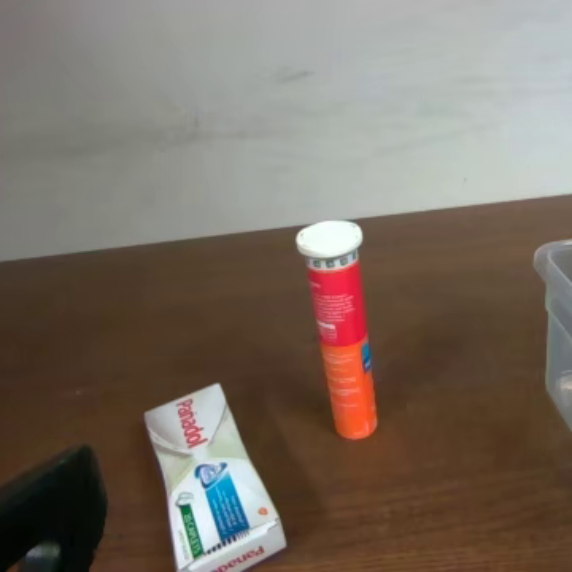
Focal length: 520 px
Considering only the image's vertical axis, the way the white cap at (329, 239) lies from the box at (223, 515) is up.
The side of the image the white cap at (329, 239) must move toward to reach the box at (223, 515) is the left.
